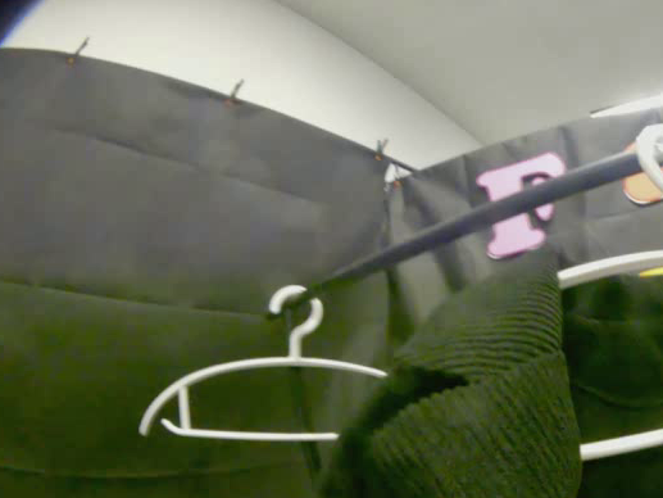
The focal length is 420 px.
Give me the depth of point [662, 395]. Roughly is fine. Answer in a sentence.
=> Point [662, 395] appears at a camera distance of 15 centimeters.
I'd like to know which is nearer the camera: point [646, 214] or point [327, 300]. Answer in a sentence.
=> Between point [646, 214] and point [327, 300], the one closer to the camera is point [646, 214].
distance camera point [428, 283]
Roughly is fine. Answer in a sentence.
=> From where the picture was taken, point [428, 283] is about 124 centimeters away.
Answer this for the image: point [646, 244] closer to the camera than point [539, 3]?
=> Yes.
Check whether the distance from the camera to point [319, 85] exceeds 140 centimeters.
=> Yes.
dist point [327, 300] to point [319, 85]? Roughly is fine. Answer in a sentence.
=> As the crow flies, point [327, 300] to point [319, 85] is 145 centimeters.
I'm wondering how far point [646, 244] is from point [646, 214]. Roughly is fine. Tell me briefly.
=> Straight-line distance, point [646, 214] to point [646, 244]: 10 centimeters.
